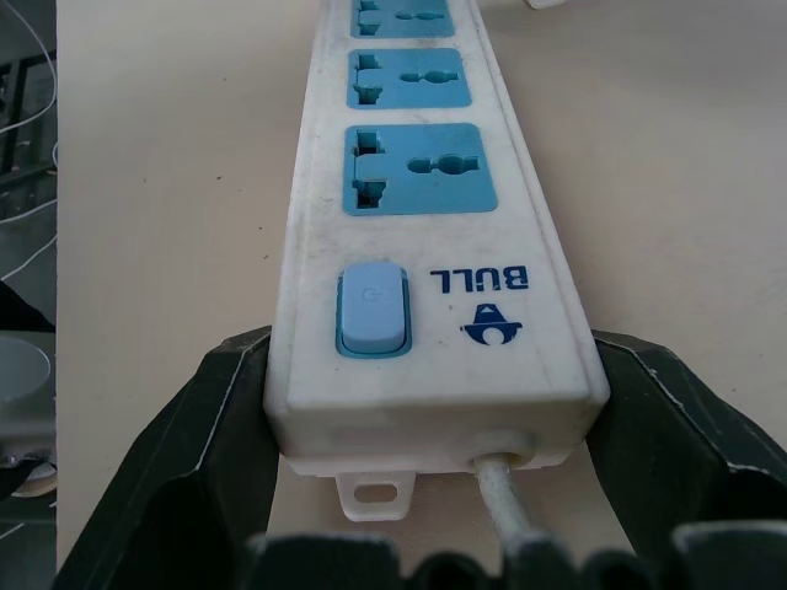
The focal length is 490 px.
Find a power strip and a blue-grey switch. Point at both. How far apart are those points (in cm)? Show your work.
Power strip: at (433, 349), depth: about 7.8 cm
Blue-grey switch: at (373, 328), depth: about 7.7 cm
Gap across the image: about 1.0 cm
Depth gap = 7.8 - 7.7 = 0.1 cm
Distance = sqrt(gap across the image^2 + depth gap^2) = sqrt(1.0^2 + 0.1^2) = 1.0 cm
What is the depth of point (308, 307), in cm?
8.3
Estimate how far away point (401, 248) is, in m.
0.090
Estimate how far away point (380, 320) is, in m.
0.078
